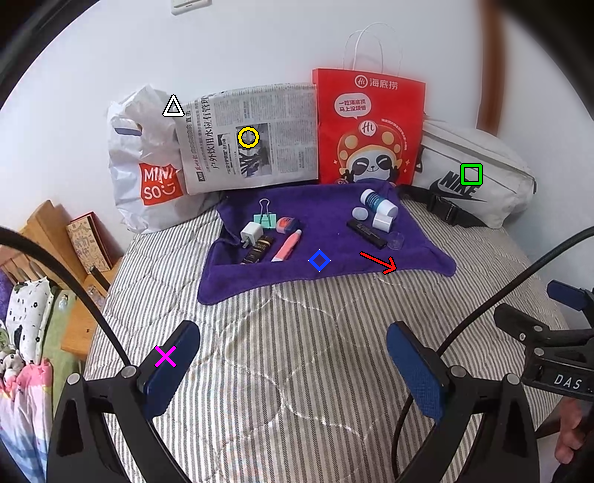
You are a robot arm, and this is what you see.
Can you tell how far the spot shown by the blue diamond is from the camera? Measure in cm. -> I'd estimate 30.3 cm.
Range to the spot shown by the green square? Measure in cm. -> Maybe 35.5 cm.
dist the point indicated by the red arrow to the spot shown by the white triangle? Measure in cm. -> Around 56.1 cm, point to point.
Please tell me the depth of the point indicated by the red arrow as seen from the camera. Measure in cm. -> That's 32.2 cm.
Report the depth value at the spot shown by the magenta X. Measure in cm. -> Maybe 7.4 cm.
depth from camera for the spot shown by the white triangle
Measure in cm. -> Depth: 38.0 cm.
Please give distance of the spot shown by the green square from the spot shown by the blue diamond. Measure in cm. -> Looks like 39.6 cm.
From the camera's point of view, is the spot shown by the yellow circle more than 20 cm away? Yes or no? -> Yes.
